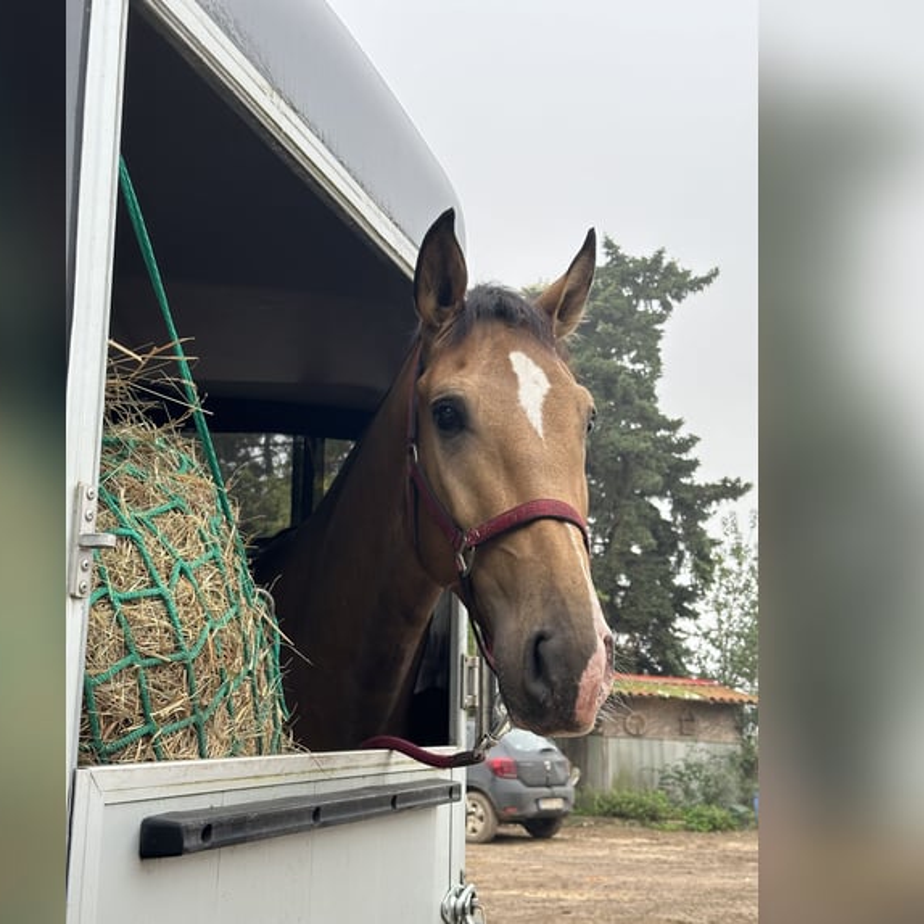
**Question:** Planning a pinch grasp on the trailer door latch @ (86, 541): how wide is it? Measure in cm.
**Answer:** 4.3 cm.

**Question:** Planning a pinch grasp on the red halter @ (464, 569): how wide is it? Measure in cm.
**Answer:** 26.3 cm.

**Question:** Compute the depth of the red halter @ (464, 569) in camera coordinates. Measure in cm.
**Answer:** 244.0 cm.

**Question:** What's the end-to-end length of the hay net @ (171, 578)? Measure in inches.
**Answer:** 31.6 in.

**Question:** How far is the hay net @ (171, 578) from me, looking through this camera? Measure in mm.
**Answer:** 2116 mm.

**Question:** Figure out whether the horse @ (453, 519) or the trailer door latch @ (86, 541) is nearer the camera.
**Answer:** The trailer door latch.

